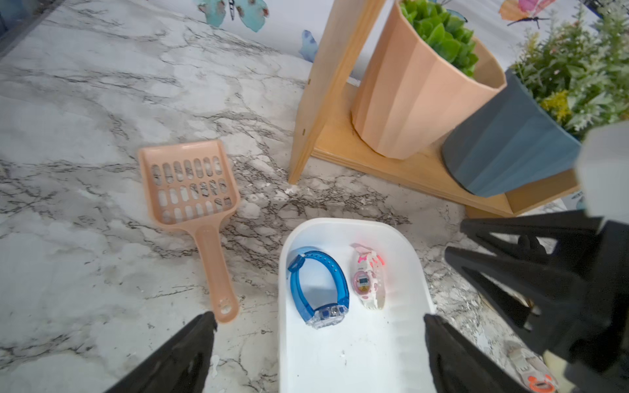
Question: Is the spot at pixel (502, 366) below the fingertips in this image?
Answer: Yes.

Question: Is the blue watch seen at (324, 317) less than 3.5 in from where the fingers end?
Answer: No.

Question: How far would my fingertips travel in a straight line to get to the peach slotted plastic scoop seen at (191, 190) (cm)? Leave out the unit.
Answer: 23.2

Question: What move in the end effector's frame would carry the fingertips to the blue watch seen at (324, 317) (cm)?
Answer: right by 0.7; down by 10.5; forward by 8.2

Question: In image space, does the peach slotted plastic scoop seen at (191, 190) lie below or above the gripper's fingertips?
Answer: Above.

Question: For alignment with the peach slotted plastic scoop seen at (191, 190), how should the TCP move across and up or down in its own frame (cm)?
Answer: left by 15.0; down by 2.0

